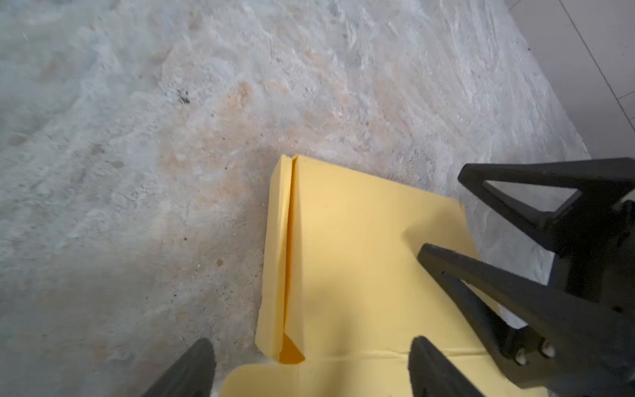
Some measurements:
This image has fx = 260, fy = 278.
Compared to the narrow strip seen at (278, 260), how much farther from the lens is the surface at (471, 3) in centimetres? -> Along the optical axis, the surface at (471, 3) is offset behind the narrow strip seen at (278, 260) by 29.2 cm.
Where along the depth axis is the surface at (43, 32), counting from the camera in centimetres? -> From the viewpoint of this photo, the surface at (43, 32) is 15.8 cm away.
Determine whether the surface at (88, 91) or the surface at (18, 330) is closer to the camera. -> For the surface at (88, 91) versus the surface at (18, 330), closer to the camera is the surface at (18, 330).
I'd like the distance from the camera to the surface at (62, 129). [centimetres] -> The image puts the surface at (62, 129) at a depth of 14.9 cm.
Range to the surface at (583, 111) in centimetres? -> The image puts the surface at (583, 111) at a depth of 50.5 cm.
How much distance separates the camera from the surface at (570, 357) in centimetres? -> The scene depth at the surface at (570, 357) is 10.6 cm.
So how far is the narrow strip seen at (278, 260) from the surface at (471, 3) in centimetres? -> The actual distance between the narrow strip seen at (278, 260) and the surface at (471, 3) is close to 51.2 cm.
